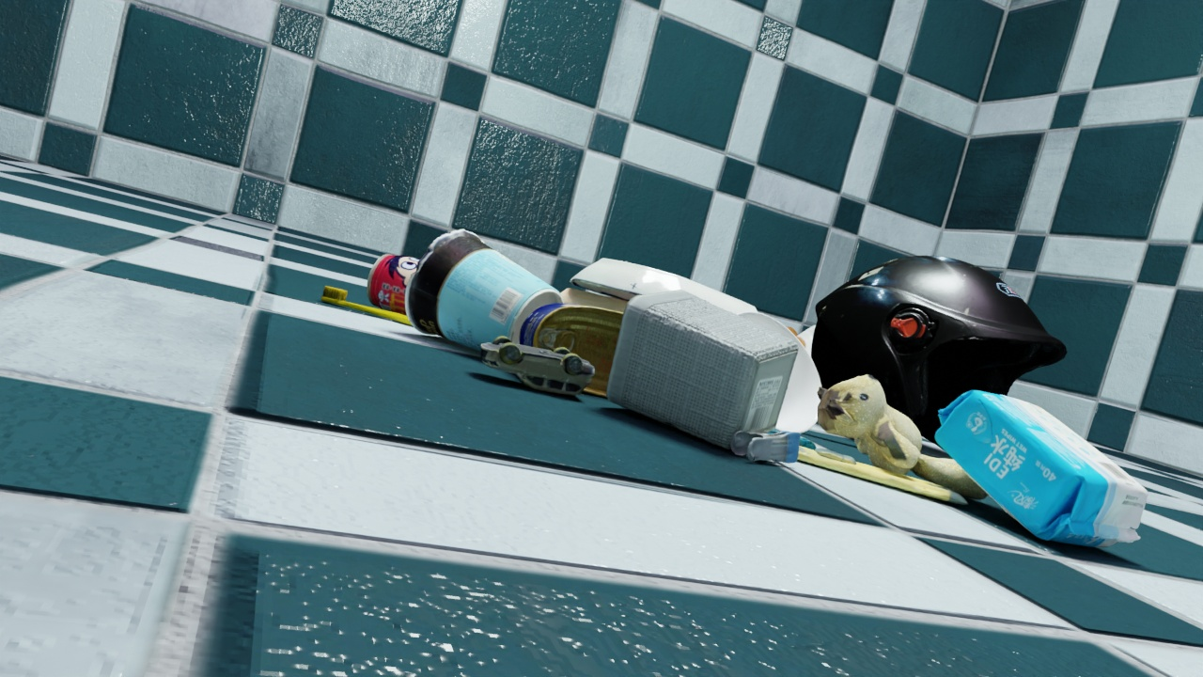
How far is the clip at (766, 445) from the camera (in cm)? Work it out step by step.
Opposite edges: (731, 446), (799, 447)
Actual span ≈ 5.0 cm
Span in pixels = √((799 - 731)² + (447 - 446)²) = 68 px
Focal length ≈ 860 px
Distance = focal length · actual span / span in pixels = 860 · 5.0 / 68 = 63.2 cm
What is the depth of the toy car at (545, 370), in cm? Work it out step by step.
Opposite edges: (480, 352), (595, 374)
Actual span ≈ 9.2 cm
Span in pixels = √((595 - 480)² + (374 - 352)²) = 117 px
Distance = focal length · actual span / span in pixels = 860 · 9.2 / 117 = 67.6 cm
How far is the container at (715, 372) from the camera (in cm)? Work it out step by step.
Opposite edges: (618, 336), (785, 396)
Actual span ≈ 13.8 cm
Span in pixels = √((785 - 618)² + (396 - 336)²) = 177 px
Distance = focal length · actual span / span in pixels = 860 · 13.8 / 177 = 67.1 cm
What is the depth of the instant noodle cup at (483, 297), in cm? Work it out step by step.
Opposite edges: (416, 266), (529, 343)
Actual span ≈ 12.9 cm
Span in pixels = √((529 - 416)² + (343 - 266)²) = 137 px
Distance = focal length · actual span / span in pixels = 860 · 12.9 / 137 = 81.0 cm
